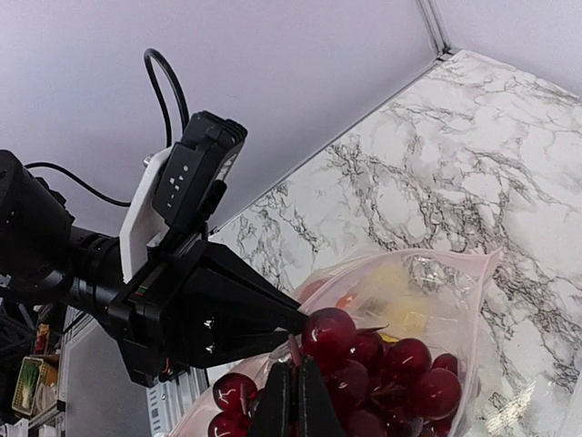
Point column 247, row 69 sits 0.507 meters from the camera.
The Euclidean distance from point column 111, row 118 to point column 187, row 84 measures 0.149 meters.
Comparing point column 149, row 193 and point column 187, row 84, the more distant object is point column 187, row 84.
The distance separating point column 101, row 73 and point column 118, row 40 is roughly 0.062 meters.
The distance from point column 149, row 193 to point column 247, row 69 is 0.447 meters.
Ranking point column 118, row 40 and point column 111, row 118 by depth, the farther comes out as point column 111, row 118.
